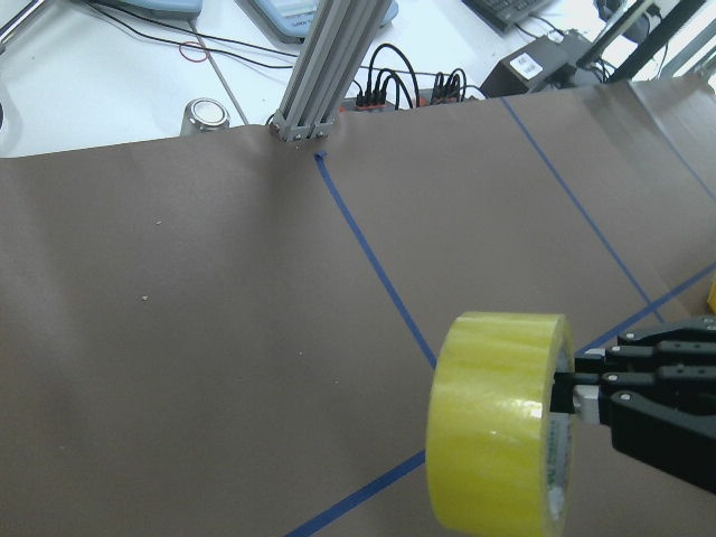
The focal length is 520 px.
<question>Depth-wise, the point at (x=154, y=453) or the point at (x=170, y=185): which comes first?</question>
<answer>the point at (x=154, y=453)</answer>
<question>Camera-to-point at (x=299, y=359) range? (in cm)</question>
<answer>48.8 centimetres</answer>
<question>Is the point at (x=418, y=86) nearer the camera than the point at (x=264, y=145) is?</question>
<answer>no</answer>
<question>Determine whether the point at (x=59, y=244) is positioned at a distance of less than 20 centimetres from the camera.</question>
<answer>no</answer>
<question>how far away is the point at (x=633, y=477) from the camera in this shot
(in cm)</question>
<answer>58.2 centimetres</answer>
<question>Report the point-to-point distance between the point at (x=154, y=453) and the point at (x=299, y=359). (in cm)</question>
<answer>14.6 centimetres</answer>
